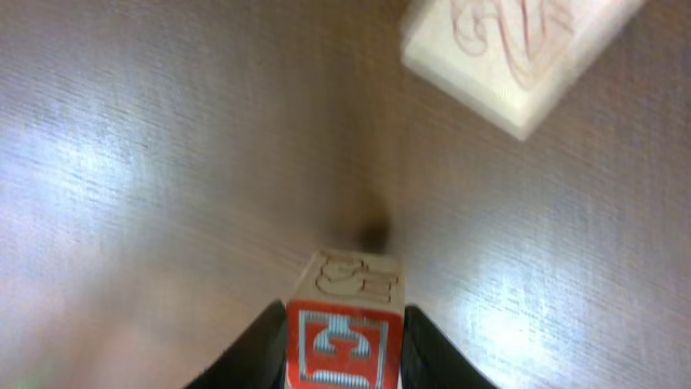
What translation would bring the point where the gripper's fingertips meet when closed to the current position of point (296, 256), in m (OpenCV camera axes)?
(-0.017, -0.011, 0.037)

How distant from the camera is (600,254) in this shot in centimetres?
11.0

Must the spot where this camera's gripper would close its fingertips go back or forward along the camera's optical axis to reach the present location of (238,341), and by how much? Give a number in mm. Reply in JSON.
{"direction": "back", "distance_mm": 25}

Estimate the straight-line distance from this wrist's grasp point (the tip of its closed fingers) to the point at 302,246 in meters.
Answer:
0.041

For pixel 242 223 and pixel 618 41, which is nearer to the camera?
pixel 618 41

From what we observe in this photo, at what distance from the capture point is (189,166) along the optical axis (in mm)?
124

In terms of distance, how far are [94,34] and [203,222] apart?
0.231 ft

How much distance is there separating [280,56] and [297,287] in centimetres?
6.6

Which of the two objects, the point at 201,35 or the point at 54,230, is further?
the point at 54,230

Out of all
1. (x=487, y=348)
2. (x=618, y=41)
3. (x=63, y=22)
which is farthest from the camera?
(x=487, y=348)

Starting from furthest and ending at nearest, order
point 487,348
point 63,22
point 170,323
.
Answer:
point 170,323
point 487,348
point 63,22

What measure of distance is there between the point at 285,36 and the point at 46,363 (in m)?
0.225

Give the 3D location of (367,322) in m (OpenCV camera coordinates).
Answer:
(0.006, 0.030, 0.082)

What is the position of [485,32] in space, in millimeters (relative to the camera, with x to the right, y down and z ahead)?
(27, -30, 65)

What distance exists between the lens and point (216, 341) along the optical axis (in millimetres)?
161

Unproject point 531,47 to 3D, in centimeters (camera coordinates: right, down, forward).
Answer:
(3.5, -2.7, 6.4)

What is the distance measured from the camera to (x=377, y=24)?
0.094 meters

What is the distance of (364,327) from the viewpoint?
0.082m

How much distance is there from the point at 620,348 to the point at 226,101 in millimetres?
160

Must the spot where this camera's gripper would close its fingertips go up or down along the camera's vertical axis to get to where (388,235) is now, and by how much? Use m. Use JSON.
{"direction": "up", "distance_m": 0.021}

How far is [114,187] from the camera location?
134mm

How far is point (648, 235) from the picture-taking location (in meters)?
0.105

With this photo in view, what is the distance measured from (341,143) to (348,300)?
0.161 ft

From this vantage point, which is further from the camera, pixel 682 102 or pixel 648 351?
pixel 648 351

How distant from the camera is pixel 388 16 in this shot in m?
0.093

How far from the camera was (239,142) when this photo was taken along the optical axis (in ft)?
0.381

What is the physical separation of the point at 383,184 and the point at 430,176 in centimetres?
1.5
